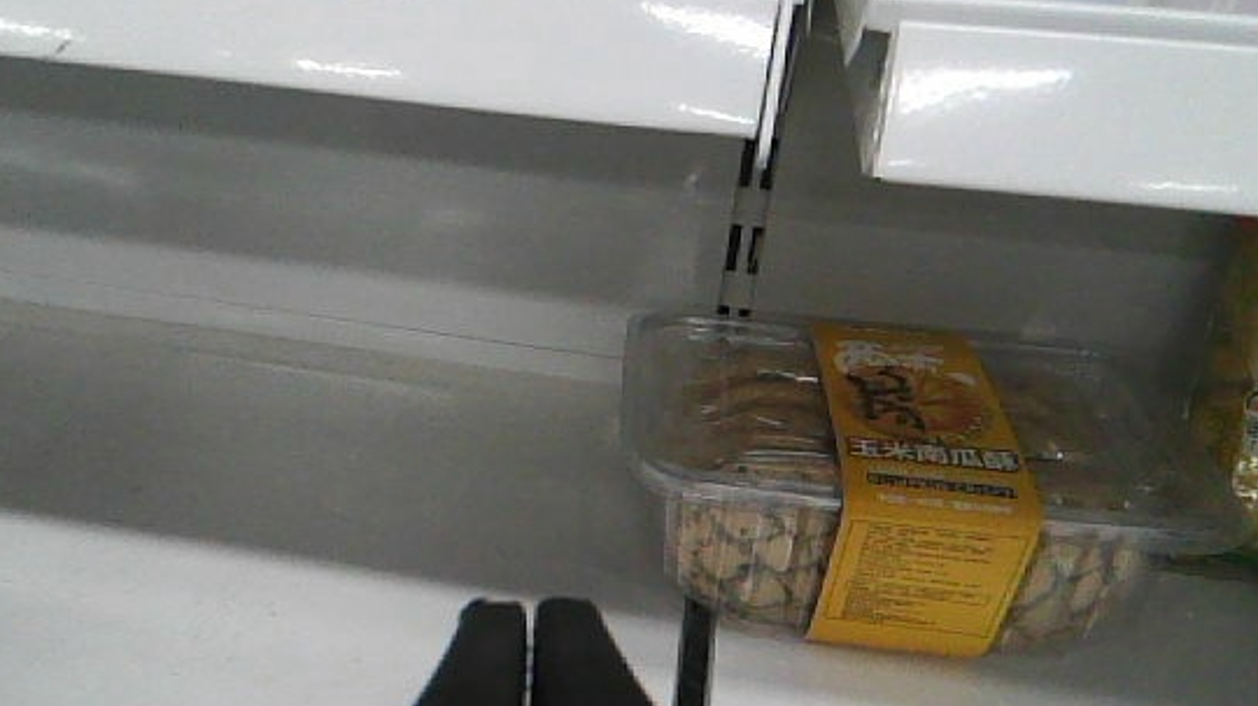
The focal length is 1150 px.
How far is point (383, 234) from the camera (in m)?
0.672
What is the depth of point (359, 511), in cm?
57.3
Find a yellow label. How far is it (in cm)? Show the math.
Location: (940, 527)
Endpoints: (844, 488), (1035, 491)
Apparent span = sqrt((1035 - 844)^2 + (491 - 488)^2) = 191 px
True span ≈ 7.3 cm
Distance = focal length * true span / apparent span = 1150 * 7.3 / 191 = 44.0 cm
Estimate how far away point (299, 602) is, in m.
0.511
